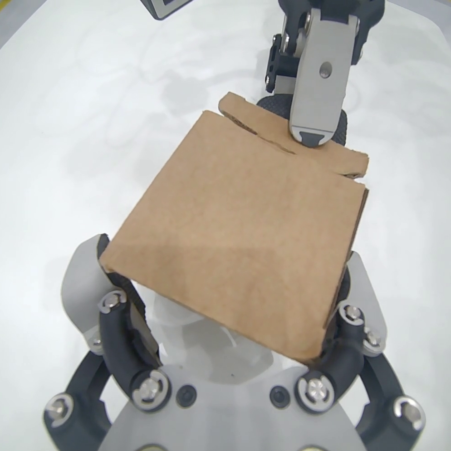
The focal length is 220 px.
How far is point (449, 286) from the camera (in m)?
0.176
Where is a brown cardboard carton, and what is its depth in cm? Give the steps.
Location: (249, 226)
Edge pixels: (158, 173), (346, 264)
Span in pixels = √((346 − 158)² + (264 − 173)²) = 209 px
Actual span ≈ 8.5 cm
Distance from the camera = focal length × actual span ÷ span in pixels = 220 × 8.5 ÷ 209 = 8.9 cm
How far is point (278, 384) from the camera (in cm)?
6.0
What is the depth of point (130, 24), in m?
0.233
